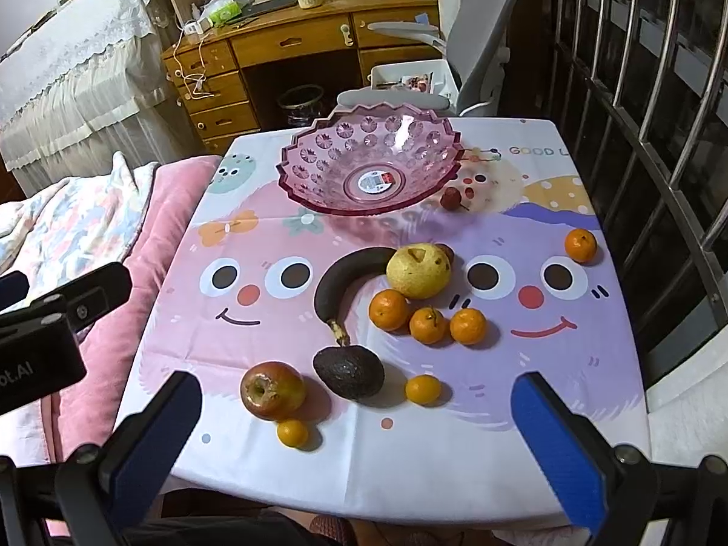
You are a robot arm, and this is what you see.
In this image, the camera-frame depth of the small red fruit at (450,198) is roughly 0.509 m.
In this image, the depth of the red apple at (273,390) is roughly 0.350 m.
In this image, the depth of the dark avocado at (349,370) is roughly 0.360 m.
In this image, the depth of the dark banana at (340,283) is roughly 0.456 m.
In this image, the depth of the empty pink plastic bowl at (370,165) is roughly 0.611 m.
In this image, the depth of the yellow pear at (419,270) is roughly 0.403 m.
